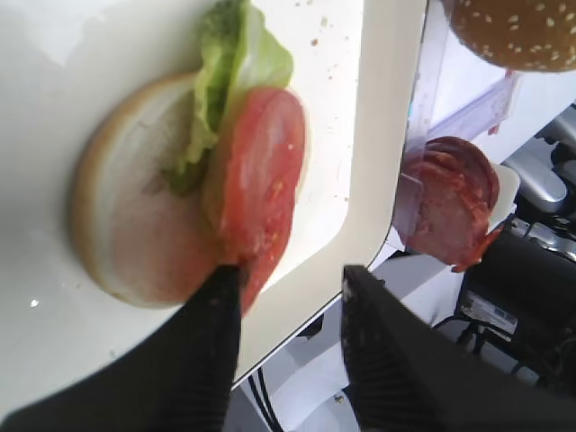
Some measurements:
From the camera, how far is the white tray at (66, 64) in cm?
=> From the lens, the white tray at (66, 64) is about 11 centimeters away.
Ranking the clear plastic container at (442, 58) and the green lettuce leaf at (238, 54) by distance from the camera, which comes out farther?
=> Given the clear plastic container at (442, 58) and the green lettuce leaf at (238, 54), the farther one from the lens is the clear plastic container.
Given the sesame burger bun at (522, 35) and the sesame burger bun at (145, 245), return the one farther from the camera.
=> Of the pair the sesame burger bun at (522, 35) and the sesame burger bun at (145, 245), the one farther out is the sesame burger bun at (522, 35).
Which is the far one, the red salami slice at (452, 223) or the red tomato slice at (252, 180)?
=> Between the red tomato slice at (252, 180) and the red salami slice at (452, 223), the one that lies farther from the camera is the red salami slice.
